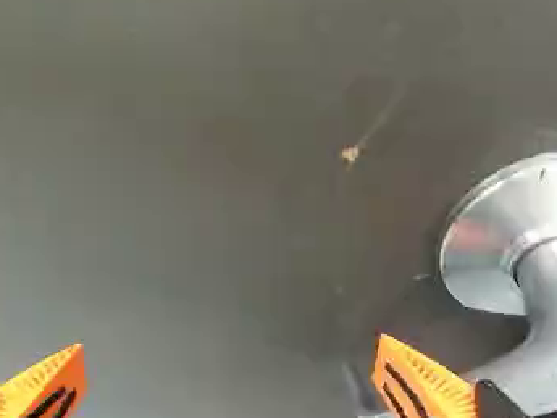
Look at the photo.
| range to pixel <94, 396> (meters) | 0.322 |
| Distance (pixel <94, 396>, pixel <263, 333>) (meters) | 0.202 |
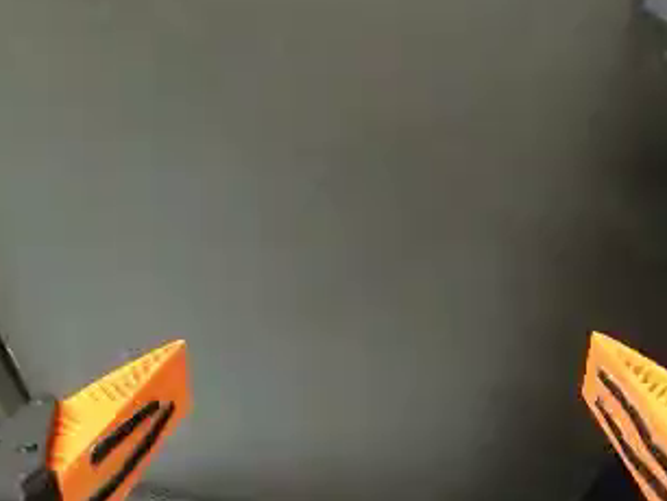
| range to pixel <513, 192> (meters) | 0.452 |
| Distance (pixel <650, 66>, pixel <609, 40>) (meters) | 0.039 |
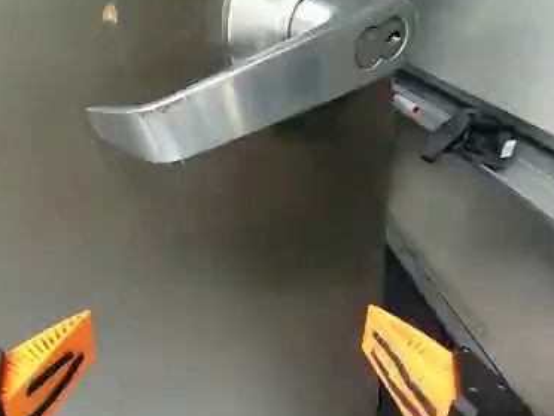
| range to pixel <429, 360> (meters) | 0.141 |
| Distance (pixel <441, 400>, pixel <429, 360>) (meters) | 0.018 |
